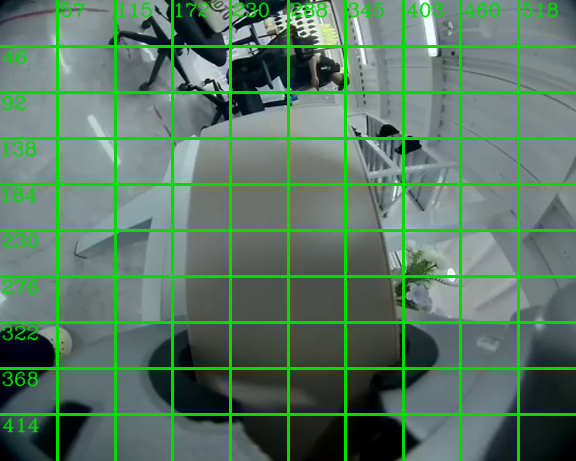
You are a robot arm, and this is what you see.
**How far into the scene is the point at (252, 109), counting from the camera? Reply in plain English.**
In camera coordinates, the point at (252, 109) has a depth of 1085 millimetres.

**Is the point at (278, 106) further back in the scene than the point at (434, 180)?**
yep

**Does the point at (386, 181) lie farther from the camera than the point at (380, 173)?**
yep

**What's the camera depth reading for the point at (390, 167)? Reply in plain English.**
Looking through the camera, the point at (390, 167) is about 1041 millimetres away.

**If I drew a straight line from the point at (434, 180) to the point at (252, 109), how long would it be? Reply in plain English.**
The vector from the point at (434, 180) to the point at (252, 109) has a length of 1663 millimetres.

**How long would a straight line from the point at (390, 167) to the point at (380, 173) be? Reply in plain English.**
Measured in 3D, the distance from the point at (390, 167) to the point at (380, 173) is 124 millimetres.

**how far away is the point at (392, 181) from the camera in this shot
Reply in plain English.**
The distance from the camera to the point at (392, 181) is 1122 millimetres.

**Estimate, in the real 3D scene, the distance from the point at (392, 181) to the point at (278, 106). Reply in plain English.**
Going straight from the point at (392, 181) to the point at (278, 106) covers 1306 millimetres.

